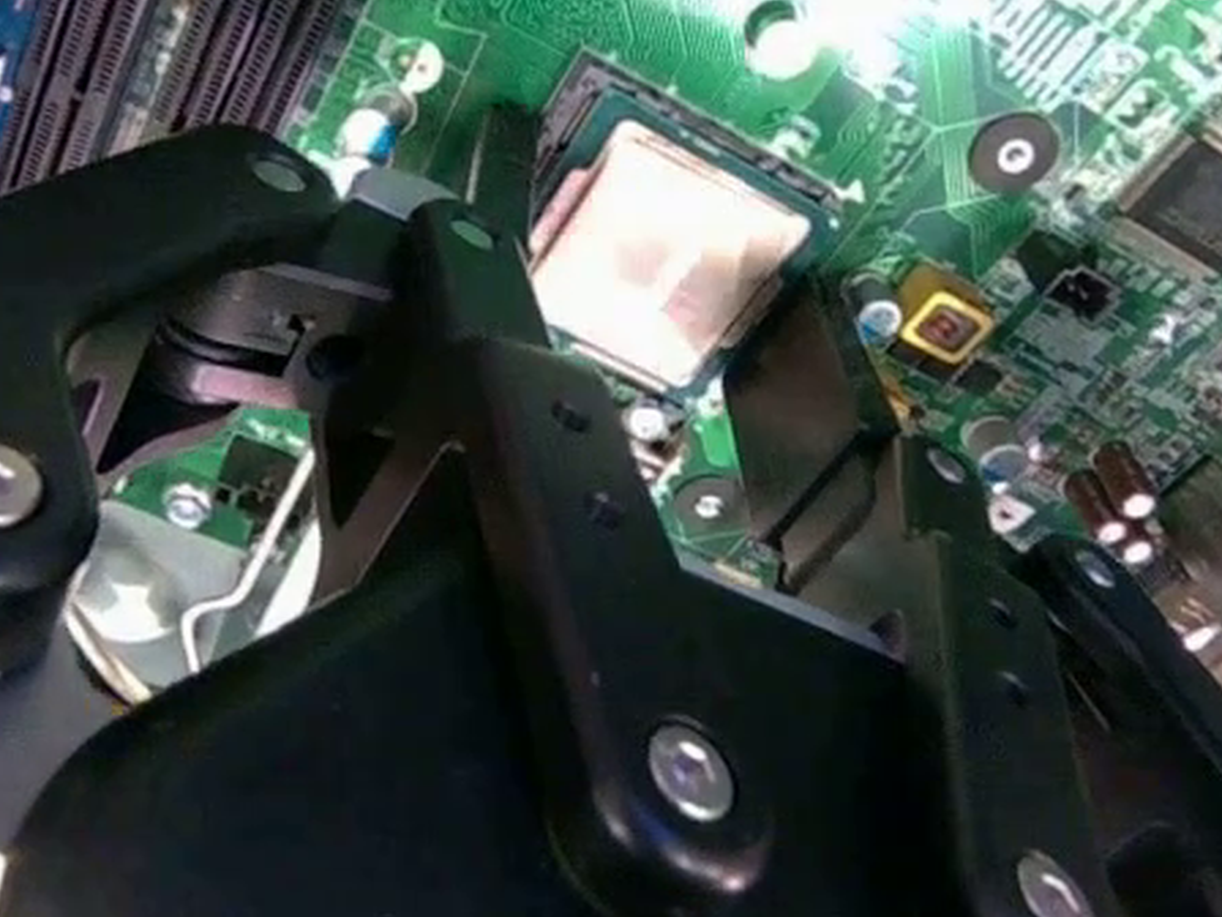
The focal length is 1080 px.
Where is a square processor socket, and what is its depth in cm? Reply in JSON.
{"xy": [664, 252], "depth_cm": 15.0}
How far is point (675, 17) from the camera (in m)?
0.137
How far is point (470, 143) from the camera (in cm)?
14.7
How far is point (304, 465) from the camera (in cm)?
17.3
